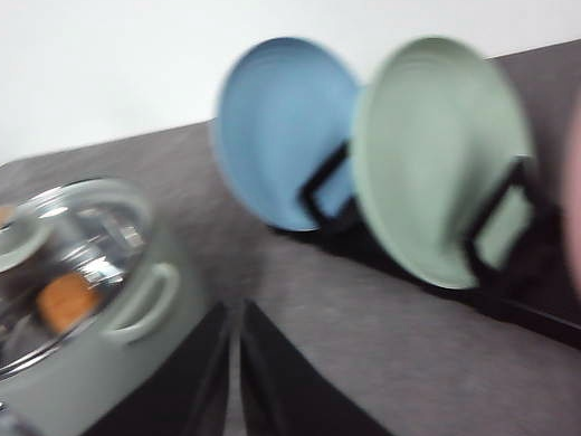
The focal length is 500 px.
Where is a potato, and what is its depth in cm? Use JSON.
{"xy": [68, 302], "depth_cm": 46.1}
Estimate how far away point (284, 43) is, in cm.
51.0
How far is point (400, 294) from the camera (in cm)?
44.8
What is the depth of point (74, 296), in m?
0.47
